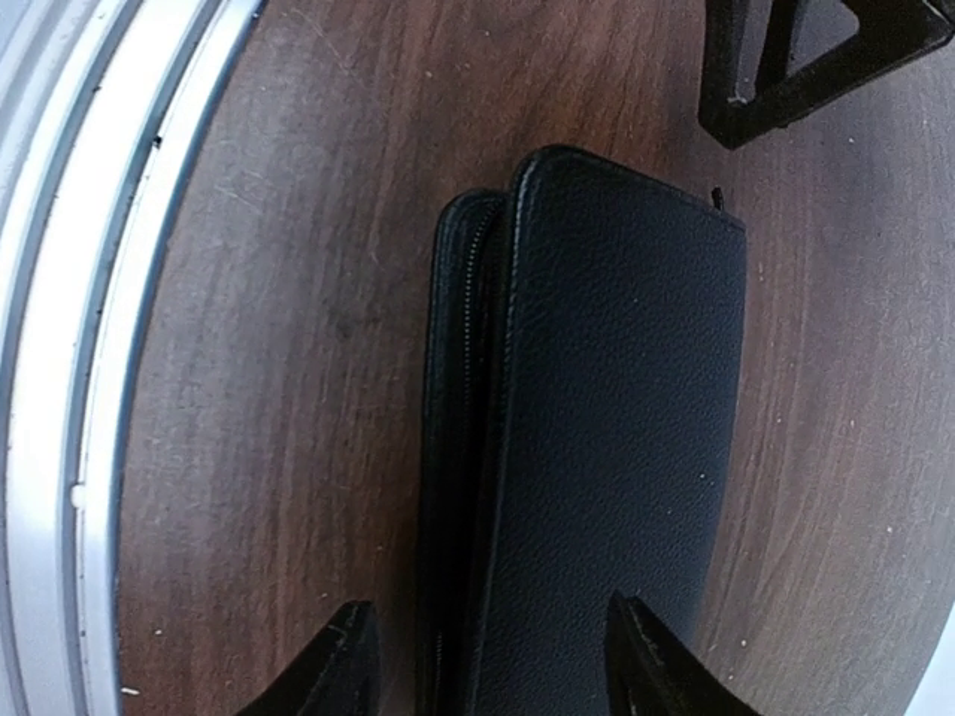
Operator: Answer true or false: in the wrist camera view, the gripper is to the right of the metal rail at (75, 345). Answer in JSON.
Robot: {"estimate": "true"}
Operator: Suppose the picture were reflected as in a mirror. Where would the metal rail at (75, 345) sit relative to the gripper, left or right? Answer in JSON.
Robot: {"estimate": "right"}
